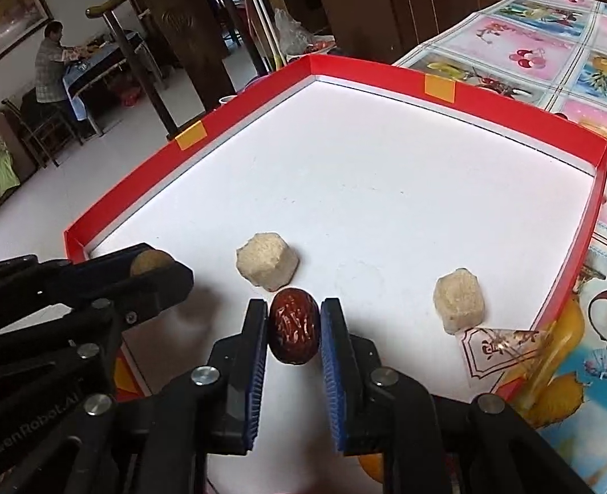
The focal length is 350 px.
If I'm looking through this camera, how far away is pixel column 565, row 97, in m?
approximately 0.213 m

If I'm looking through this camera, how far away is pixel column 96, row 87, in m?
approximately 3.049 m

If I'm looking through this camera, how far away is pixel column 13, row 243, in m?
approximately 2.184 m

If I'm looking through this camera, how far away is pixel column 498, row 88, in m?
approximately 0.244 m

